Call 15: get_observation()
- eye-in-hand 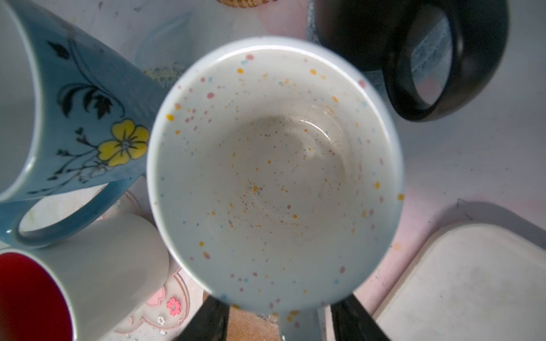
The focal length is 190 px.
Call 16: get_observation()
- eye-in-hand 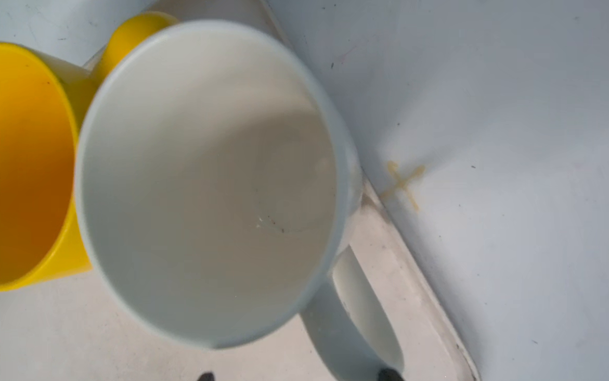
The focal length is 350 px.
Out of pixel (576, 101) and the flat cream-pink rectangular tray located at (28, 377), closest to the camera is pixel (576, 101).
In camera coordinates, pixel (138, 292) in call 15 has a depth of 157 millimetres.
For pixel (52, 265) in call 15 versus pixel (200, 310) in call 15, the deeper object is pixel (52, 265) in call 15.
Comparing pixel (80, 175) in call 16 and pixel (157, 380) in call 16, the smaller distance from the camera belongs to pixel (80, 175) in call 16.
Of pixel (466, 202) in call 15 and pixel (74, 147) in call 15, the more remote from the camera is pixel (466, 202) in call 15.
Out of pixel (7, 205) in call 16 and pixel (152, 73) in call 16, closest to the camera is pixel (152, 73) in call 16.
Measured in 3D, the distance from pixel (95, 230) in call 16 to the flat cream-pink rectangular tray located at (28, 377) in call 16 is 227 millimetres.
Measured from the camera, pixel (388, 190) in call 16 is 183 millimetres away.
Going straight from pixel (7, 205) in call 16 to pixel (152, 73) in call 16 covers 109 millimetres.
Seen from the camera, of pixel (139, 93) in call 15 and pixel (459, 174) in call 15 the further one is pixel (459, 174) in call 15.
